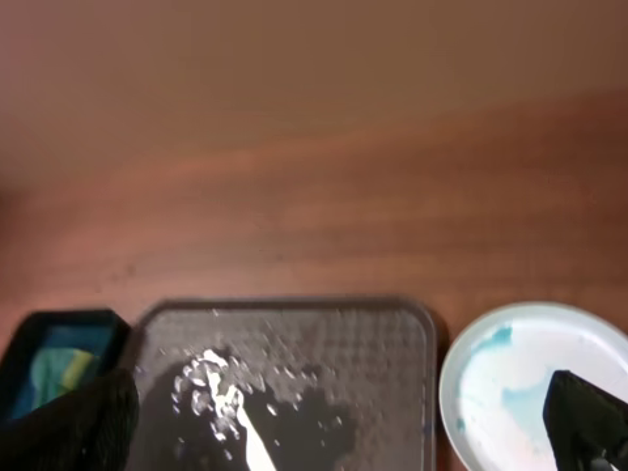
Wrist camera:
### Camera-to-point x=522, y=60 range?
About 52.7 cm

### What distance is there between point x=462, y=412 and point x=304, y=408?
About 16.5 cm

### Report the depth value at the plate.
About 38.7 cm

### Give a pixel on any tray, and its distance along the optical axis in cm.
x=287, y=343, 50.6 cm

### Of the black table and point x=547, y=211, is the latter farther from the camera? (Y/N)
Not in view

